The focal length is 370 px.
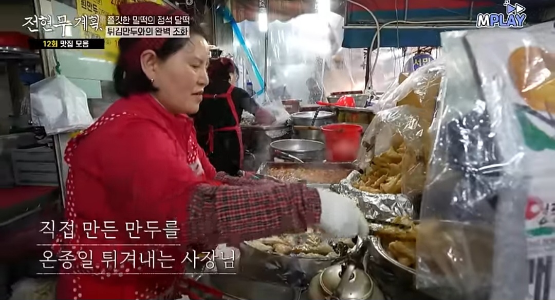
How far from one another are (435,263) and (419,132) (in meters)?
0.47

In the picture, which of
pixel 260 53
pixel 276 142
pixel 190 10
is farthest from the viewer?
pixel 260 53

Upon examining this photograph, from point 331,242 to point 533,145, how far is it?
18.7 inches

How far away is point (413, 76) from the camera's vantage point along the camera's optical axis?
3.43ft

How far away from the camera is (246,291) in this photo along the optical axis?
2.49ft

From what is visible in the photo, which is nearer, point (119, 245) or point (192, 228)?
point (192, 228)

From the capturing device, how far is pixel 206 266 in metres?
0.77

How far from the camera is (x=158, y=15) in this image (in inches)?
25.9

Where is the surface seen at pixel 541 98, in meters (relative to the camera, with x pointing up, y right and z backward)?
(0.07, 0.34, -0.47)

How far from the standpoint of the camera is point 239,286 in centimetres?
77

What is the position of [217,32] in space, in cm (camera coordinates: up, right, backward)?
(81, -41, -251)

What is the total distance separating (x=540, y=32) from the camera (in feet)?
1.78

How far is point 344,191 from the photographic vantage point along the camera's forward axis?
1.02m

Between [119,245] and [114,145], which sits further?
[119,245]

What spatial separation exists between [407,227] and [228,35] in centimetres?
261

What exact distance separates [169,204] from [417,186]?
62 centimetres

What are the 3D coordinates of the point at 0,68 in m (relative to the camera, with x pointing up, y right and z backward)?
(0.19, -0.66, -0.88)

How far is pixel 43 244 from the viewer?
0.72 meters

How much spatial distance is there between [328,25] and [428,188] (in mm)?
3483

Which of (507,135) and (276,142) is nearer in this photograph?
(507,135)

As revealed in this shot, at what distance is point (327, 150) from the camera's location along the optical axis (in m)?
1.59

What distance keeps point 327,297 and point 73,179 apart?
45 centimetres

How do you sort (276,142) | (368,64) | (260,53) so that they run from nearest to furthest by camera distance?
(276,142), (368,64), (260,53)
